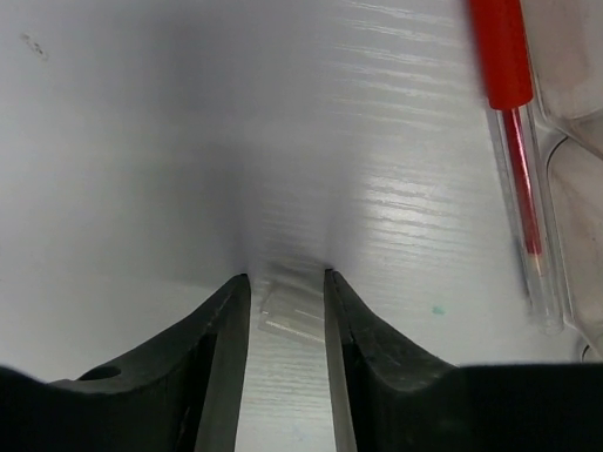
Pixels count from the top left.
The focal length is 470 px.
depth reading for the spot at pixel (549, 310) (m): 0.159
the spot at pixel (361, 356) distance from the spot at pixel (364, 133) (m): 0.068
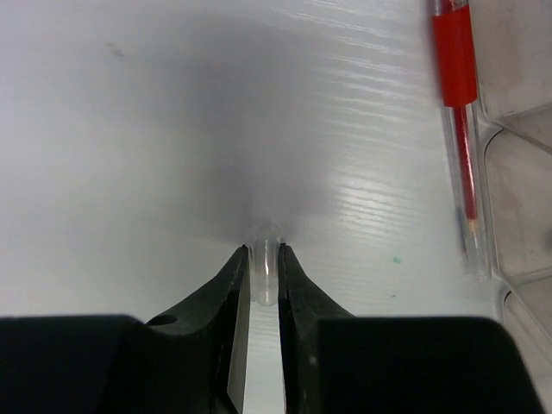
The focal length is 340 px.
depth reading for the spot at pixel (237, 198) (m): 0.146
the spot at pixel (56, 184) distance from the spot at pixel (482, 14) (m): 0.172
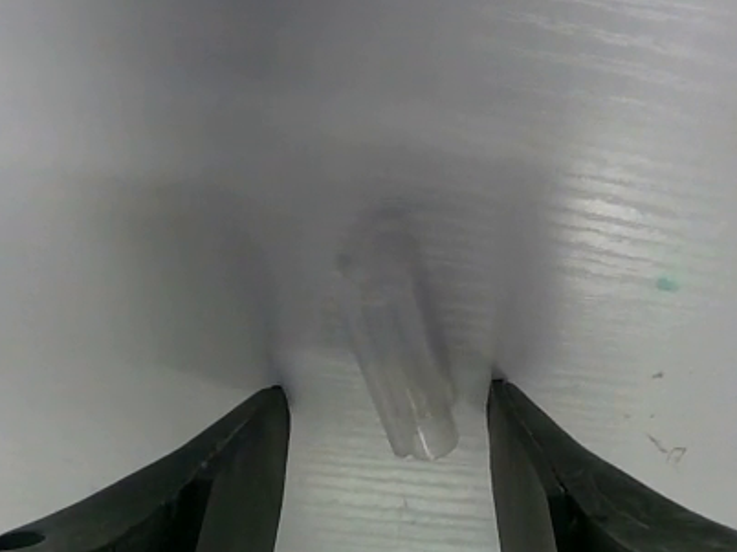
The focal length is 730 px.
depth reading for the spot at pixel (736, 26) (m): 0.108
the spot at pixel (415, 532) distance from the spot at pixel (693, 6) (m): 0.130
